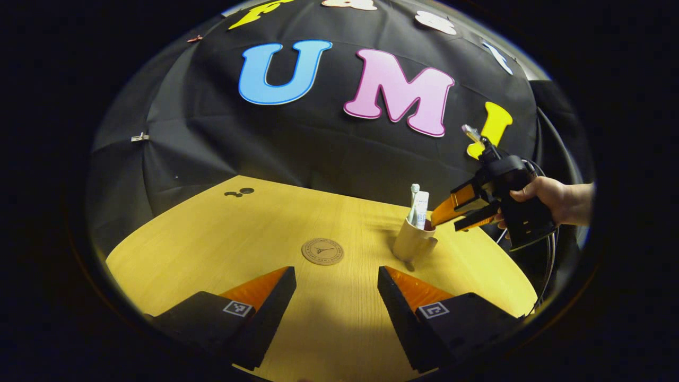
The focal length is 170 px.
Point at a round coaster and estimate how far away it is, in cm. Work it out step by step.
Location: (322, 251)
Edge pixels: (301, 251), (344, 251)
Span in pixels = 344 − 301 = 43 px
Physical span ≈ 8.9 cm
Distance = focal length × physical span ÷ span in pixels = 170 × 8.9 ÷ 43 = 35.2 cm
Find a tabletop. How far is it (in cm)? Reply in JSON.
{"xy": [339, 318], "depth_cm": 18.5}
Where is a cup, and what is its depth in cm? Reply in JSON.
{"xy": [412, 241], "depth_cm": 31.8}
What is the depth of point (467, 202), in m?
0.205
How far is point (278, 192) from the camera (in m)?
0.559
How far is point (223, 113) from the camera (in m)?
0.457
